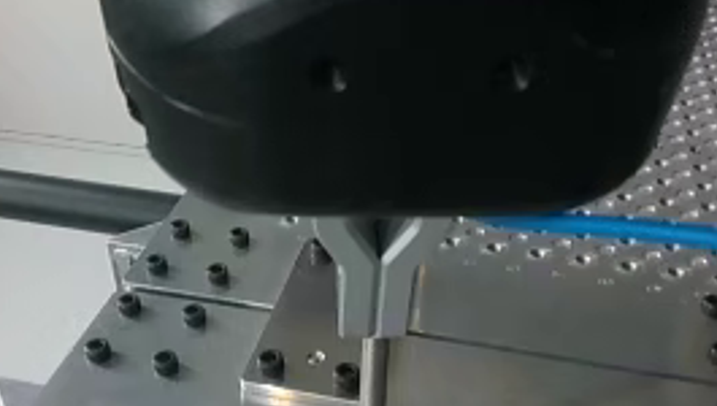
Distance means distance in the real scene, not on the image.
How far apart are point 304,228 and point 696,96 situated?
0.930 feet

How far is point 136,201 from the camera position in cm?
47.4

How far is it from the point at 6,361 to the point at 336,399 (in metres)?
1.183

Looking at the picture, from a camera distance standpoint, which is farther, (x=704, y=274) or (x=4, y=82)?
(x=4, y=82)

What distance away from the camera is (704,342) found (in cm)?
34.1

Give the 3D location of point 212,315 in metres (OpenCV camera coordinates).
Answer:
(-0.063, 0.048, 0.348)

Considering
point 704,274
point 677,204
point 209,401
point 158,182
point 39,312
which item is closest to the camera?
point 209,401

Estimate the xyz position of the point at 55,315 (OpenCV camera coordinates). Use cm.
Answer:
(-53.7, 19.8, 142.0)

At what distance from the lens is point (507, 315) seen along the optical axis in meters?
0.353

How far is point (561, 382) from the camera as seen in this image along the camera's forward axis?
319mm

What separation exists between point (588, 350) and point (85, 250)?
54.94 inches

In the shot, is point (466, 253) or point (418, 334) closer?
point (418, 334)

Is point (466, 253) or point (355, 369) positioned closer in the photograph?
point (355, 369)

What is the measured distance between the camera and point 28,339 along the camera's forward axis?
53.78 inches

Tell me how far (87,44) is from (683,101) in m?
1.430

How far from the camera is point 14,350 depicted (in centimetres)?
134.5

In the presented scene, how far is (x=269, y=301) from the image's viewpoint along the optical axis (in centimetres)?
35.6

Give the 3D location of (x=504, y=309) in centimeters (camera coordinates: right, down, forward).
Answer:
(6.3, 4.6, 35.5)

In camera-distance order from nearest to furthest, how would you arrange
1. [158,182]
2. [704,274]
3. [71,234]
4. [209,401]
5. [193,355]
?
[209,401] → [193,355] → [704,274] → [71,234] → [158,182]

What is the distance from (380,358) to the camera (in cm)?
24.6

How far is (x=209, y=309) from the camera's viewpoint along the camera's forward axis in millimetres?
351

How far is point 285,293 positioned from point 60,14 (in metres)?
1.512

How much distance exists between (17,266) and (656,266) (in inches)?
54.87
